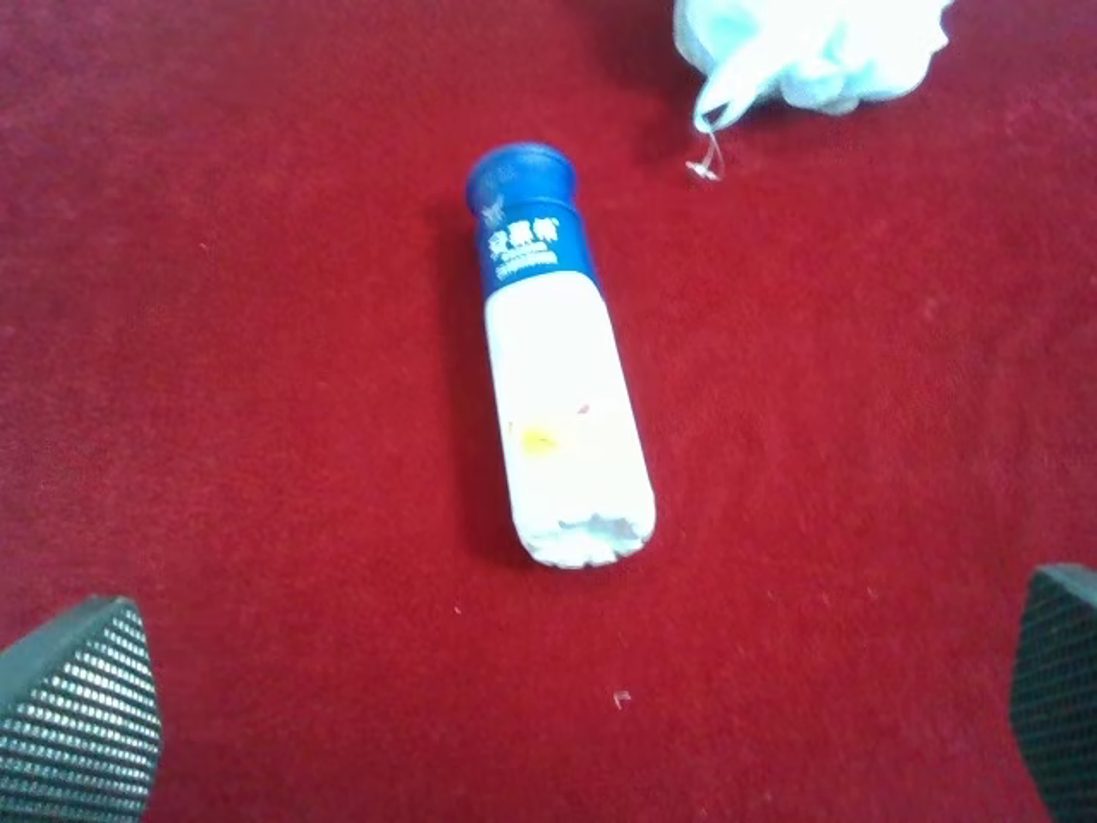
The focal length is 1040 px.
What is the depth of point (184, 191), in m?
0.48
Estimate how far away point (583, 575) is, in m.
0.38
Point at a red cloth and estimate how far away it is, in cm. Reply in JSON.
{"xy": [249, 446], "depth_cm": 40.9}
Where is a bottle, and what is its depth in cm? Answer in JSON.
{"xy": [573, 455], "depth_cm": 35.8}
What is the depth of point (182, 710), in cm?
35.5
